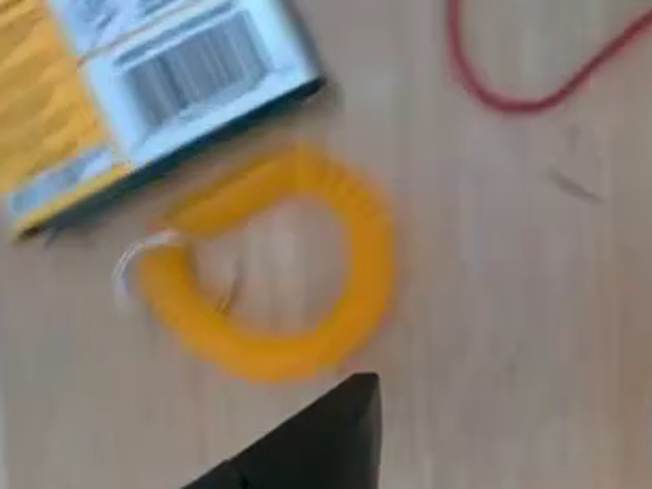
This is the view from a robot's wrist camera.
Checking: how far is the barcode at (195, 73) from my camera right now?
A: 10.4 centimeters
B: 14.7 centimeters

B

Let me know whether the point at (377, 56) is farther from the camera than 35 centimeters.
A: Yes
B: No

B

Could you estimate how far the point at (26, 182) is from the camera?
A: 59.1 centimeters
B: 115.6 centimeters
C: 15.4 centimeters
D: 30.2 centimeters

C

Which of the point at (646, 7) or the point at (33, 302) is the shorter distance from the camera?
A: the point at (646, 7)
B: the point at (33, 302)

A

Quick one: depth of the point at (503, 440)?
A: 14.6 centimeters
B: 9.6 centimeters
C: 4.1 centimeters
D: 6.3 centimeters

A

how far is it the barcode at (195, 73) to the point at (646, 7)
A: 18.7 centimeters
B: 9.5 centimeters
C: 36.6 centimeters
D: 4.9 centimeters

B

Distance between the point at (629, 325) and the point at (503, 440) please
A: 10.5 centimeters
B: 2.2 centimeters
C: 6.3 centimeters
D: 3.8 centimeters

D

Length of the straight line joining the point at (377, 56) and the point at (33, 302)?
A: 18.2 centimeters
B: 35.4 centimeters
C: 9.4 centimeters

C

